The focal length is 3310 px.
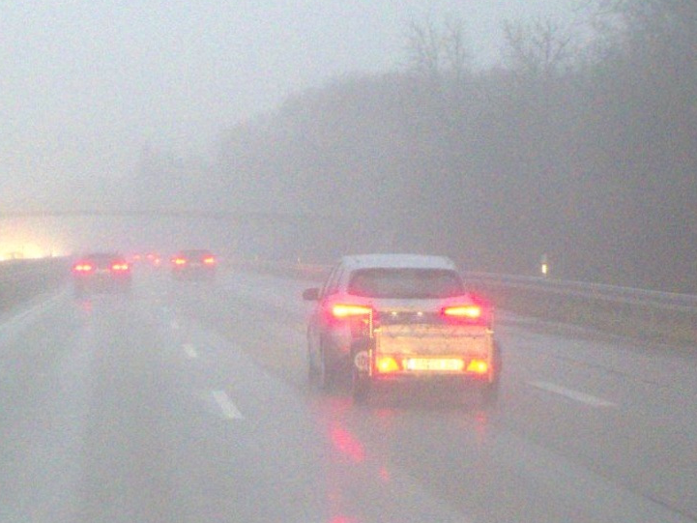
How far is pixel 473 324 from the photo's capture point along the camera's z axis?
3510 centimetres

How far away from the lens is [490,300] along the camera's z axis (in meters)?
32.1

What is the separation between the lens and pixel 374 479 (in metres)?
31.9

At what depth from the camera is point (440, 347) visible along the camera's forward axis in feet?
105

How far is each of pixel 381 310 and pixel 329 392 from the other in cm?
93

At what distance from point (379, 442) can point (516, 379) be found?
145cm

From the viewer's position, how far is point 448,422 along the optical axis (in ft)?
105

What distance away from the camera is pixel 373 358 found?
105 ft

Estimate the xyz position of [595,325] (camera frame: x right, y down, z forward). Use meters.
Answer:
(2.37, 0.61, 32.06)

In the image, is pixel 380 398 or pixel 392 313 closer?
pixel 380 398

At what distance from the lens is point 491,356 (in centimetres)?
3204

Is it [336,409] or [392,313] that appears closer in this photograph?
[336,409]

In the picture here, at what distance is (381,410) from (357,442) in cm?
44

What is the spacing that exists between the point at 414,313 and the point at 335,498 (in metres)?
3.58

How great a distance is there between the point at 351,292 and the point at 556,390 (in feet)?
7.15

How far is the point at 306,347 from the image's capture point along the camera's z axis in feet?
105

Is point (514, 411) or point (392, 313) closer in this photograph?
point (514, 411)

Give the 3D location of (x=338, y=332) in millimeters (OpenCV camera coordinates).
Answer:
(-95, 679, 31971)

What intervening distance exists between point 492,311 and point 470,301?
3000mm

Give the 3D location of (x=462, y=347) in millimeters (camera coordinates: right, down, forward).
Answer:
(1096, 822, 32008)

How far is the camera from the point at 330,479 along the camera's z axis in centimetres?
3189
